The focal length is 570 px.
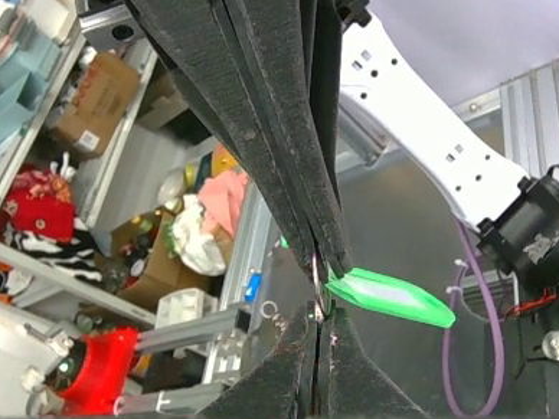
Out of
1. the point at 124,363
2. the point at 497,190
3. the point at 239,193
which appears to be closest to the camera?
the point at 497,190

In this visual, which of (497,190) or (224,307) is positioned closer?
(497,190)

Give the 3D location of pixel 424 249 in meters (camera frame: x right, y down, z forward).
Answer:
(0.183, 0.051, 0.699)

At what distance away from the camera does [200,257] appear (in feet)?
6.798

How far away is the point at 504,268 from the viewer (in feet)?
1.620

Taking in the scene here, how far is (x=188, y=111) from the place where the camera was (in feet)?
9.064

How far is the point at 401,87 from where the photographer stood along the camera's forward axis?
0.431 metres

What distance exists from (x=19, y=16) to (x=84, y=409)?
1.666 meters

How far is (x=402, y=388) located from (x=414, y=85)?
0.351 m

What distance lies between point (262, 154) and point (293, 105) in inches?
0.47

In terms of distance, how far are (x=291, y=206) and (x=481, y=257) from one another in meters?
0.546

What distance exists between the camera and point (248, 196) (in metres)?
1.058

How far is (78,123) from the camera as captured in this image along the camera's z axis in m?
2.194

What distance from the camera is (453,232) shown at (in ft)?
2.228

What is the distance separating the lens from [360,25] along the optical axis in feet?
1.391

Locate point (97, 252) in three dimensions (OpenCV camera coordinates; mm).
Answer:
(-623, 152, 2031)

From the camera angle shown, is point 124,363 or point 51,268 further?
point 51,268

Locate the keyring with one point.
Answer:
(316, 274)
